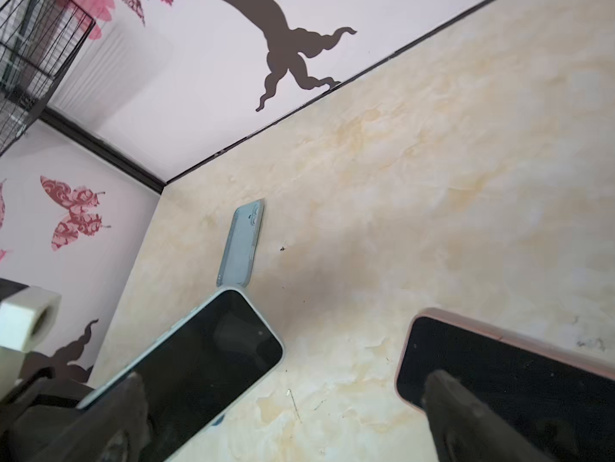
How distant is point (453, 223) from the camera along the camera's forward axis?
0.31m

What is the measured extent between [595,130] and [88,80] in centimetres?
86.3

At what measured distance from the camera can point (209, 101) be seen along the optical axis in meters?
0.64

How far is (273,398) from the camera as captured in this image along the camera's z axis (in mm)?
341

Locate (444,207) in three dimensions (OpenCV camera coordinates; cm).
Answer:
(14.3, -2.4, 32.0)

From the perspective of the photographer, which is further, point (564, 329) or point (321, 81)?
point (321, 81)

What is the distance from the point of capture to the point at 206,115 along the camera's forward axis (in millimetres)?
671

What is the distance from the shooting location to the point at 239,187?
1.944 feet

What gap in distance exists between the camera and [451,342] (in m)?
0.26

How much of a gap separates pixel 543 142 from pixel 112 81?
0.78m

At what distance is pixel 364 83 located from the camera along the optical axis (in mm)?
493

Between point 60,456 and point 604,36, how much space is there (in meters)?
0.47

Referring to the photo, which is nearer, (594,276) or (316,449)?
(594,276)

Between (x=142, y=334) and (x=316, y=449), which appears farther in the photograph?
(x=142, y=334)

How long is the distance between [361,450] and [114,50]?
0.75 metres

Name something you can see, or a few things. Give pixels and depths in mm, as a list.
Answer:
- blue-grey case [243, 246]: 496 mm

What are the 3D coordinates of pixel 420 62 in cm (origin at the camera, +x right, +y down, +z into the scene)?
(16.3, -23.2, 43.5)

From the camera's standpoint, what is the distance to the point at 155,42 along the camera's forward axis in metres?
0.54
